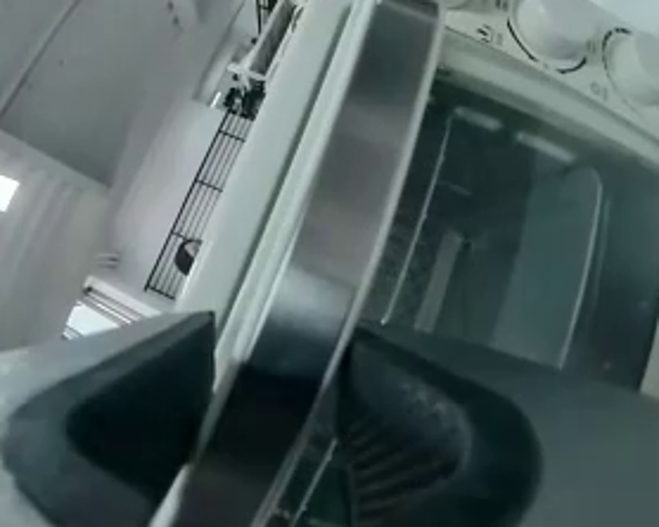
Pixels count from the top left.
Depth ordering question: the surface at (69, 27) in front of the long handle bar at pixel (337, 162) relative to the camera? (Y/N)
N
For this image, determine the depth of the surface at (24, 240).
Estimated at 224.0cm.
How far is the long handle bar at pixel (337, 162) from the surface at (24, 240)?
316.6cm or so.
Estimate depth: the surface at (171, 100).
I'd estimate 293.3cm.
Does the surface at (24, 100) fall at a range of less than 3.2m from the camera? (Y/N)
Y
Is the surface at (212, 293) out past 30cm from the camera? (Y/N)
N
